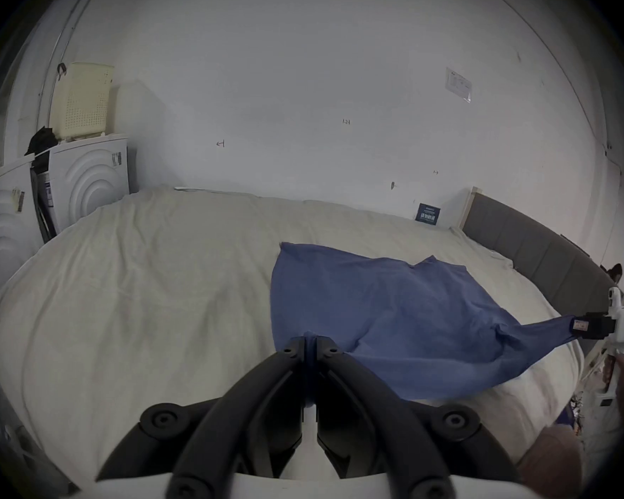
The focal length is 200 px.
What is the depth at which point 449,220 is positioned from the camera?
46.62 inches

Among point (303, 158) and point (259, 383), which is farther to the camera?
point (303, 158)

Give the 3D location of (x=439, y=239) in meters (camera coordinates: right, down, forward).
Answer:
(0.630, -0.048, 0.874)

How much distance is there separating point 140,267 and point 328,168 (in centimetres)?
95.0

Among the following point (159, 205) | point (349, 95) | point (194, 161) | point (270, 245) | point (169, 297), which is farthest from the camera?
point (194, 161)

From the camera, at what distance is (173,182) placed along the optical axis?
3.238ft

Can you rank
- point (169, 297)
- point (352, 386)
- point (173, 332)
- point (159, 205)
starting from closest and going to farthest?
point (352, 386) < point (173, 332) < point (169, 297) < point (159, 205)

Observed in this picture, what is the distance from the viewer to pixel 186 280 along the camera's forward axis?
0.346 m

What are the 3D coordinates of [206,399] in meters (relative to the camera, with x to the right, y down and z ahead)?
(-0.127, 0.182, 0.178)

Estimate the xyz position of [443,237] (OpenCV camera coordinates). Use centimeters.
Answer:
(70.3, -6.7, 93.4)

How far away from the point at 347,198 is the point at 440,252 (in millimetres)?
581

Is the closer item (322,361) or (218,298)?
(322,361)

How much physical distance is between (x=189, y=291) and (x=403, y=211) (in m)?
1.185

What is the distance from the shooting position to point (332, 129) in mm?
922

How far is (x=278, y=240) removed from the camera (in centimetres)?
56.1

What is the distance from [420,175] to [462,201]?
16.49 inches

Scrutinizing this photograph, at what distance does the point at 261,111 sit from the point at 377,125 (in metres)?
0.607

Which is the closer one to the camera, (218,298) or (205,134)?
(218,298)

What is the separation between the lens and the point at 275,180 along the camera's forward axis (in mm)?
1034

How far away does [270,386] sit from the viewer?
0.063 meters

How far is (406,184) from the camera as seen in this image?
1073mm

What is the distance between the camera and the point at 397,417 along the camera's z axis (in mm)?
44

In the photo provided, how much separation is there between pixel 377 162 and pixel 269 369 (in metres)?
1.141
